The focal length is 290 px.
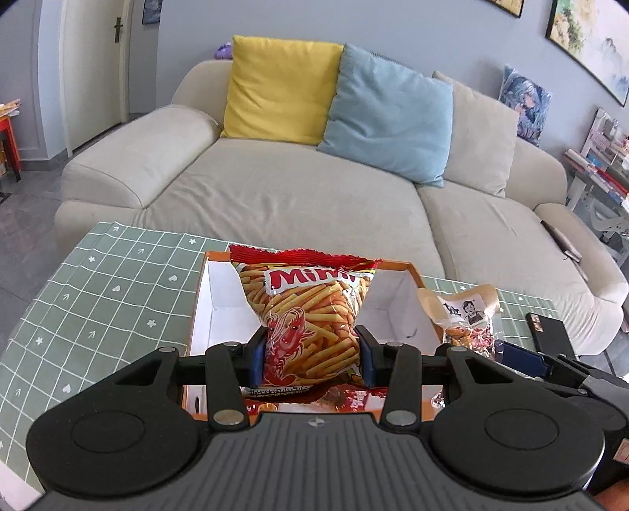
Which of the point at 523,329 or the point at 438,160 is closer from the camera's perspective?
the point at 523,329

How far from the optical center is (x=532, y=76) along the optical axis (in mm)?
953

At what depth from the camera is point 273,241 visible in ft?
1.973

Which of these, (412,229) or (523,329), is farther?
(412,229)

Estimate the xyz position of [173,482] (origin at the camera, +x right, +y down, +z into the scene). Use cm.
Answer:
(-2.6, 4.1, 3.8)

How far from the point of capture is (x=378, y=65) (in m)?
0.833

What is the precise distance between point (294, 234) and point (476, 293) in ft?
1.468

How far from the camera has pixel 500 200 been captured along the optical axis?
101.7 centimetres

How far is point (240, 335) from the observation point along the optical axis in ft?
1.355

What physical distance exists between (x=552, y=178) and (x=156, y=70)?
2.127 metres

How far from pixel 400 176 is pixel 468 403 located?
97.6 centimetres

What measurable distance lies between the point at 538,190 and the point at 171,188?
1584mm

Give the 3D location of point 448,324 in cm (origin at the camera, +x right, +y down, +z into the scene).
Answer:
(9.7, 4.5, 19.7)

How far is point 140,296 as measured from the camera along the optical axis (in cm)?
42.1

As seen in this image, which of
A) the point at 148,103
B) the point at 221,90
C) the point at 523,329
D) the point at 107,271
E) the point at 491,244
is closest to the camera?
the point at 107,271

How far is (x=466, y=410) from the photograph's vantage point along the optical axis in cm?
5.7

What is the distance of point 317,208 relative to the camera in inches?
27.28

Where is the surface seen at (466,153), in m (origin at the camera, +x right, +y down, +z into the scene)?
(0.580, -0.419, 0.968)

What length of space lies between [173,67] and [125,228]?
1.097 meters

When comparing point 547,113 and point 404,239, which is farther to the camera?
point 547,113

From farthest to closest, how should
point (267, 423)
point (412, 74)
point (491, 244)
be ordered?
point (412, 74) > point (491, 244) > point (267, 423)

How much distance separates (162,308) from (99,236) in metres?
0.266

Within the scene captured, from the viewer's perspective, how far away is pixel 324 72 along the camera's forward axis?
867 mm
